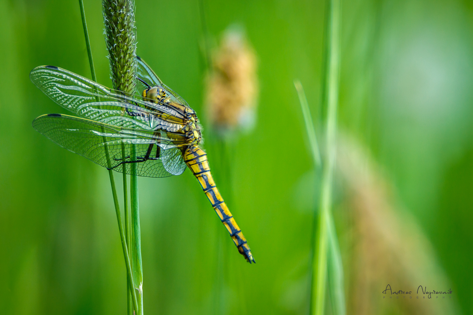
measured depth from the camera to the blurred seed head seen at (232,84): 113mm
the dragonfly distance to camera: 72mm
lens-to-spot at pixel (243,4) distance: 151mm
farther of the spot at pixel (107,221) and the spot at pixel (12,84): The spot at pixel (107,221)
